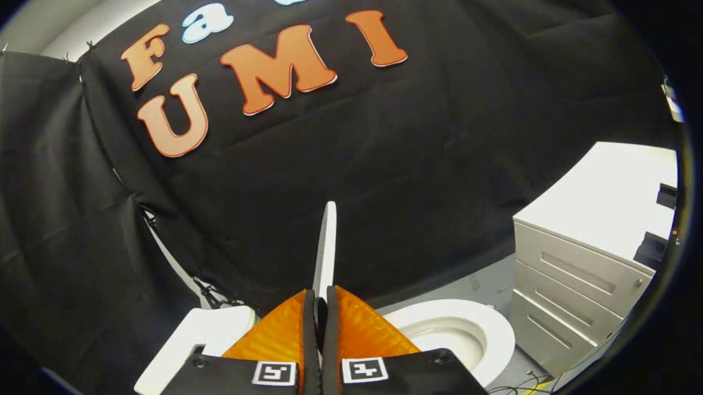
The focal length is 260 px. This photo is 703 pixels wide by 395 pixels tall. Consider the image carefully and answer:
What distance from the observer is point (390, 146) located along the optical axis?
100.6 cm

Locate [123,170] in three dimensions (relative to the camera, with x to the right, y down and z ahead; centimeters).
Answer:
(-112.9, -14.8, 89.3)

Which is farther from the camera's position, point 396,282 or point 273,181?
point 396,282

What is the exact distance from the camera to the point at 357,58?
89.0cm

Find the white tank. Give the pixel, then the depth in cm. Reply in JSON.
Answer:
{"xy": [196, 327], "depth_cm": 44.2}

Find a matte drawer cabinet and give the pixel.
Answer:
[581,272]

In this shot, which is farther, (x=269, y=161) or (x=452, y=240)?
(x=452, y=240)

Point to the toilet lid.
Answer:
[325, 241]

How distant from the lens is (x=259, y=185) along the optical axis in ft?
3.36

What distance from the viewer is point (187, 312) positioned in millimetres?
990

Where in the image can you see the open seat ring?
(492, 336)

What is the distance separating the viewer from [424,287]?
1.25 metres

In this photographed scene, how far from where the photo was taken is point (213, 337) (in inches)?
16.01

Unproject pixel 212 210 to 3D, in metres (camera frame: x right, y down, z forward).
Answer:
(-0.650, 0.077, 1.075)

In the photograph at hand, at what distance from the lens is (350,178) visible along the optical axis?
103.7 centimetres

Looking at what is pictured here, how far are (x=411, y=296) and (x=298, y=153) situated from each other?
1007 millimetres

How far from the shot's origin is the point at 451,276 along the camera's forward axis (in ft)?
4.10

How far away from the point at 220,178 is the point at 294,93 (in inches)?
20.59

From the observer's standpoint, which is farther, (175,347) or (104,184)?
(104,184)

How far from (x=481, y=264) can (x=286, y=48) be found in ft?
5.02

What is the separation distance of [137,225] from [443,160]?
1485 millimetres
